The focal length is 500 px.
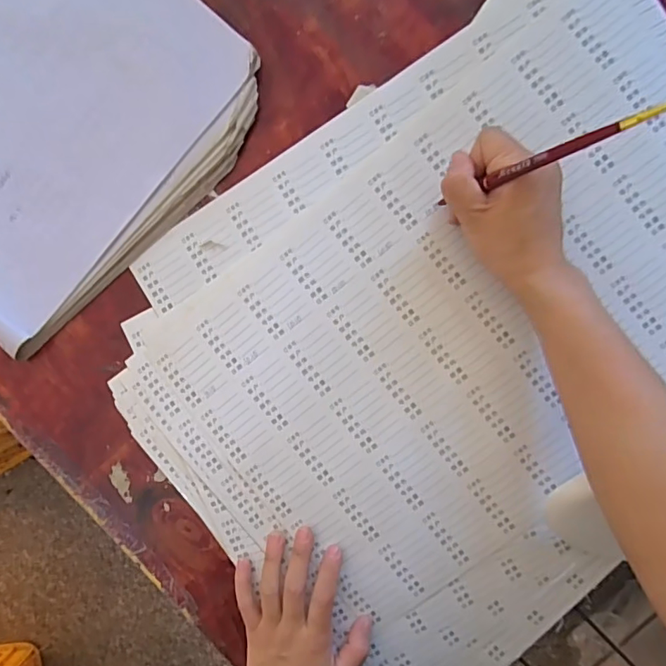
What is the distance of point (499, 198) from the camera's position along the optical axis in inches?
14.66

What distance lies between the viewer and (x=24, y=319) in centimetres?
38.9

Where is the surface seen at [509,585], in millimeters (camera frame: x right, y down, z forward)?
(141, 212, 427)

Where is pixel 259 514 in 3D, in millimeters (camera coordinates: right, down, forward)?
(-65, 156, 411)

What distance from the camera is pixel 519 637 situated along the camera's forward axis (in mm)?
433

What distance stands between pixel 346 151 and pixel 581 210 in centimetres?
18.5

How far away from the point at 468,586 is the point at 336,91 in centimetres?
41.8

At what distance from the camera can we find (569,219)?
43.2 cm

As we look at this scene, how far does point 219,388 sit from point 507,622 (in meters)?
0.312

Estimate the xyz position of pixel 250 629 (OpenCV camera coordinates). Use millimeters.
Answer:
(-72, 254, 400)

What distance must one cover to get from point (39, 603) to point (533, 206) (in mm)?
1446

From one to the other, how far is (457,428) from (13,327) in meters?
0.375

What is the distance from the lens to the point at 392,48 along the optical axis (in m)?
0.432

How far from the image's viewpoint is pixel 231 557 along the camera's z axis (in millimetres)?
412

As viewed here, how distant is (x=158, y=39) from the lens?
0.408 m

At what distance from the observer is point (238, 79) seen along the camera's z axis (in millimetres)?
411

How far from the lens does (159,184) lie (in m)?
0.409

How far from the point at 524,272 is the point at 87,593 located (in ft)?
4.371
